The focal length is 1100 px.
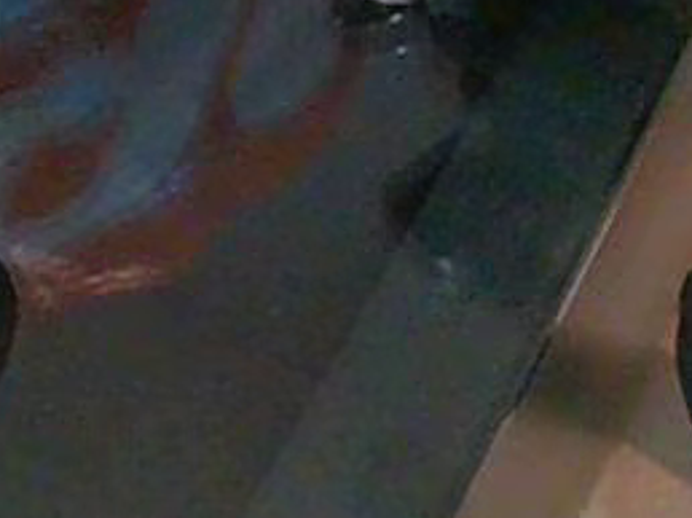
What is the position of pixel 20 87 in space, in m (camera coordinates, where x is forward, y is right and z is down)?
(0.281, -0.087, -0.046)

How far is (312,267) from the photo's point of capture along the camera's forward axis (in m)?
0.250

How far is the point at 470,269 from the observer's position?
244 millimetres

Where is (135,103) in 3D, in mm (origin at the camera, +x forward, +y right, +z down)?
(272, -54, -39)

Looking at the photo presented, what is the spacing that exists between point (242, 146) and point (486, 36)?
0.065 m

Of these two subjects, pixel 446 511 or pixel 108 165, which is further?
pixel 108 165

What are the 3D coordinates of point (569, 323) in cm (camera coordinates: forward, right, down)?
(25.0, 5.0, 1.5)

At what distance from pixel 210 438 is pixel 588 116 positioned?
113 millimetres

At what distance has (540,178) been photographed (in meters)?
0.249

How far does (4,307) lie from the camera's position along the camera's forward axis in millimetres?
94

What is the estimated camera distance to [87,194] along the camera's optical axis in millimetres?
265

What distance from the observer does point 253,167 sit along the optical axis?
0.854 feet

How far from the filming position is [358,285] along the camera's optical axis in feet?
0.809

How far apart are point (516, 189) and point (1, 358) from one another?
0.560ft

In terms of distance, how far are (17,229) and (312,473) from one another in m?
0.097

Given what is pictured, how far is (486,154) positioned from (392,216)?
0.026 metres

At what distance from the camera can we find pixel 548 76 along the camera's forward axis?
0.257 m

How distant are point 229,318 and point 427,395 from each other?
48mm

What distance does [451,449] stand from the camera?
0.231m
